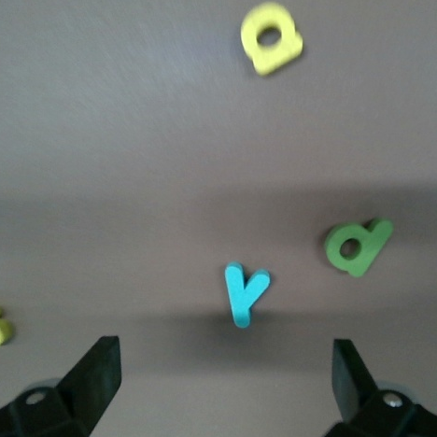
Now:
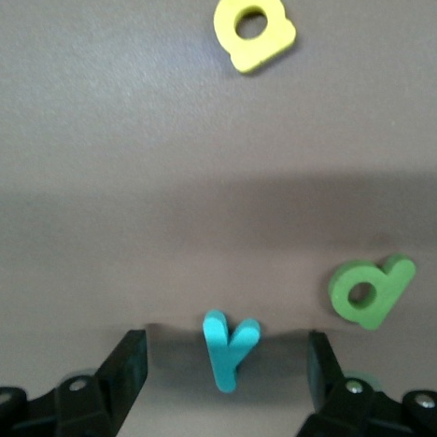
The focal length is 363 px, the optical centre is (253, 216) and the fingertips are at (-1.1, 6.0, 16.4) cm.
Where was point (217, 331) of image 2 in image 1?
[235, 276]
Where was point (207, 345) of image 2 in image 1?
[227, 287]
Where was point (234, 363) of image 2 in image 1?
[249, 304]
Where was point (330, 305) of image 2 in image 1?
[325, 257]
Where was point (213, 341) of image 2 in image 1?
[232, 284]
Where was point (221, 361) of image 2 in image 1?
[238, 301]
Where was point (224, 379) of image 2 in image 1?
[240, 316]
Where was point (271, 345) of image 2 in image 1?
[278, 290]
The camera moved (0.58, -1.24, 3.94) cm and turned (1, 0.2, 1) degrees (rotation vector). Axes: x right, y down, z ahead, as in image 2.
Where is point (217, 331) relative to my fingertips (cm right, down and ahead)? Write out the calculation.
Match in image 1: (235, 276)
Lens distortion: small
With the camera's turn undone = (235, 276) rotated by (-1, -0.2, -1) degrees = (235, 283)
Parallax in y = 283 − 331 = -48 px
Pixels from centre = 283 − 216 = 67 px
Depth = (focal length × move down − pixels from centre × move ahead) / parallax = (363 × (-1.24) − 67 × 3.94) / (-48) = (-450.12 − 263.98) / (-48) = -714.1 / (-48) = 14.9 cm
Right of the camera = (x − centre x) × depth / focal length = (217 − 253) × 14.9 / 363 = -1.5 cm
Down from the camera = (y − centre y) × depth / focal length = (331 − 216) × 14.9 / 363 = 4.7 cm
Offset = (right, down, depth) − fingertips = (-1.5, 4.7, 14.9) − (-1.1, 6.0, 16.4) = (-0.4, -1.3, -1.5) cm
Would closing now pinch that exact spot? maybe
